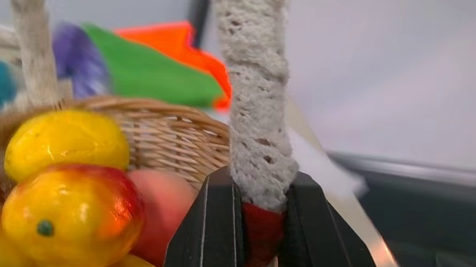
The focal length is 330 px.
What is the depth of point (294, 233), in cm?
6.8
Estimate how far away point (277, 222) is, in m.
0.075
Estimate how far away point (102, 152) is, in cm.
18.5
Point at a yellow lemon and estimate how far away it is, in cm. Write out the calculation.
Pixel: (64, 142)
Edges: (6, 150), (124, 135)
Size in pixels = √((124 - 6)² + (150 - 135)²) = 119 px
Actual size ≈ 6.2 cm
Distance from the camera = focal length · actual size / size in pixels = 330 · 6.2 / 119 = 17.2 cm
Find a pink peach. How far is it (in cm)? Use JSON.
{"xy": [167, 204], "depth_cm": 18.3}
